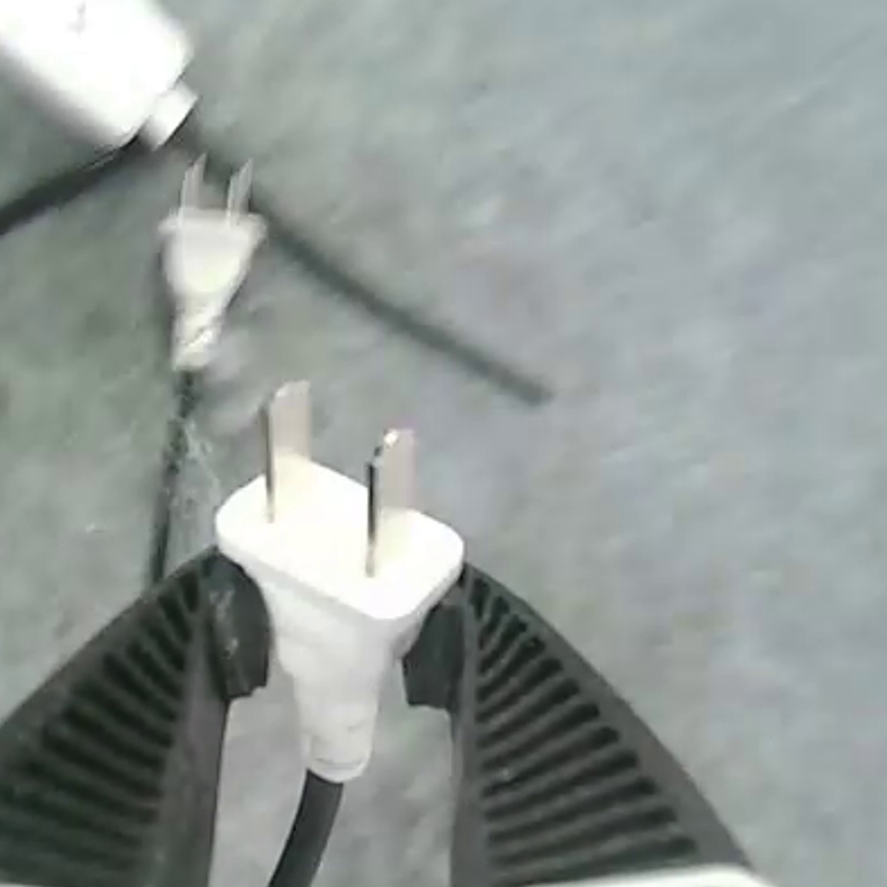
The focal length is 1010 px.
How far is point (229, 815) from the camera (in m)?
0.285
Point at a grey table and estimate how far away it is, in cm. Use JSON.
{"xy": [745, 215], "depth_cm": 36.0}
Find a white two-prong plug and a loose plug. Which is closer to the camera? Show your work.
White two-prong plug: at (341, 565), depth ~ 12.3 cm
Loose plug: at (206, 265), depth ~ 28.1 cm
Comparison: 12.3 < 28.1
Closer to the camera: white two-prong plug
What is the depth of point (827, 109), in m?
0.375
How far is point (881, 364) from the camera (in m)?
0.387
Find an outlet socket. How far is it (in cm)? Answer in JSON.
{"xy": [71, 12], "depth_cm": 24.8}
